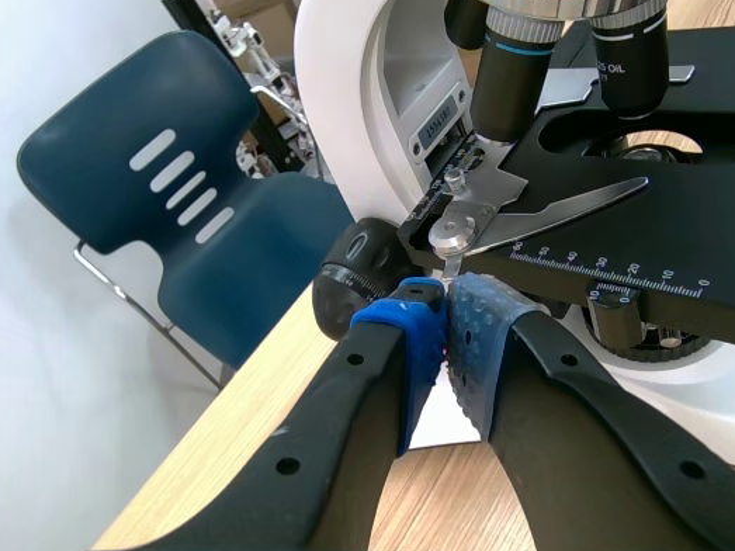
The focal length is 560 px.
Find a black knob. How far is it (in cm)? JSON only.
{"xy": [613, 304], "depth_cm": 16.2}
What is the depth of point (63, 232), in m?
1.056
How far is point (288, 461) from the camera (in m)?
0.072
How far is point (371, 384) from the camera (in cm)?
8.8
